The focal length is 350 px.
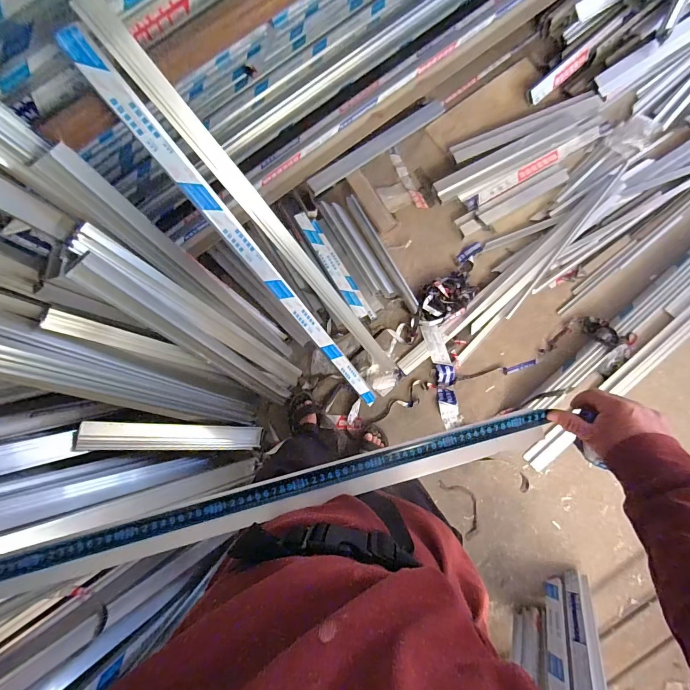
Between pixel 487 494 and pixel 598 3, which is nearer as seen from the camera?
pixel 487 494

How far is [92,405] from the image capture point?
3.412 ft

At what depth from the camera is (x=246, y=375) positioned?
3.686 feet

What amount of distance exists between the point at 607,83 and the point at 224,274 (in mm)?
1606

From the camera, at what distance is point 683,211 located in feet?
3.977

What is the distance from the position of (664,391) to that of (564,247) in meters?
0.592

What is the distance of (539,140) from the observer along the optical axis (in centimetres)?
128.6

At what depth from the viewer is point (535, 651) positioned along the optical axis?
993 mm

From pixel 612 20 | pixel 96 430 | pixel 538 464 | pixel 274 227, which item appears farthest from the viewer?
pixel 612 20

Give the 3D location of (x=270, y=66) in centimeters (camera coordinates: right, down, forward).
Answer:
(-29.0, -109.0, 136.0)

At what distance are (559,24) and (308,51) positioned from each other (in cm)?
96.7

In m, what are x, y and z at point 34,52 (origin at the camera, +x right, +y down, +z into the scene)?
(-0.576, -0.542, 0.643)

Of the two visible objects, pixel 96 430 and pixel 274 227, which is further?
pixel 96 430

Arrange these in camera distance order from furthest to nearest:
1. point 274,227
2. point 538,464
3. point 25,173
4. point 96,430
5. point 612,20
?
point 612,20
point 538,464
point 96,430
point 274,227
point 25,173

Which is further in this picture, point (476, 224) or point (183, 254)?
point (476, 224)

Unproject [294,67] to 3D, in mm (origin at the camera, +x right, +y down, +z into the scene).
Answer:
(-198, -1085, 1358)

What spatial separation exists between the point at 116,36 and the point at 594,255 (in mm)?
1441

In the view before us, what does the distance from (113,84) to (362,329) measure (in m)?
0.821

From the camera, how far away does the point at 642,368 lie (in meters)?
1.178

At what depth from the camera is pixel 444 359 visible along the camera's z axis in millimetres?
1241

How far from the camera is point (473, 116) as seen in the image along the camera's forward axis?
4.512 ft

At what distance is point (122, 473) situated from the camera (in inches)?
40.52

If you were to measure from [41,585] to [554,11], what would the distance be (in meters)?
2.430
